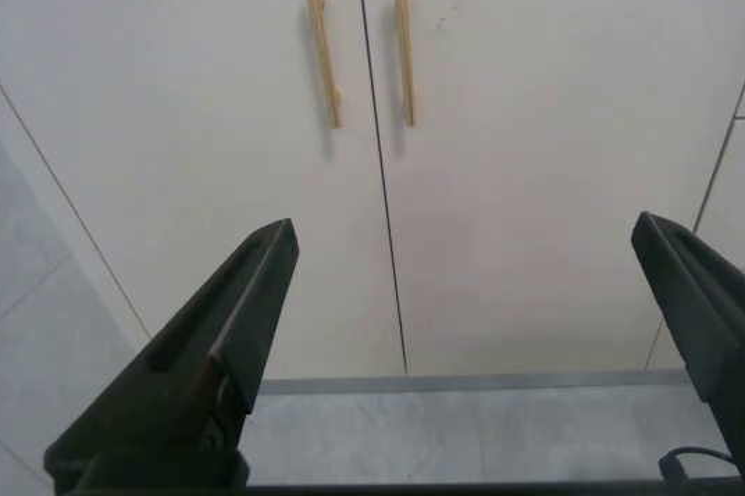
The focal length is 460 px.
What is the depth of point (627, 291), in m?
0.653
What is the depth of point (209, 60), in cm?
45.6
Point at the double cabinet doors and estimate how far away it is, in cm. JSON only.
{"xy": [548, 161], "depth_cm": 53.2}
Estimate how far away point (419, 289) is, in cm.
64.4
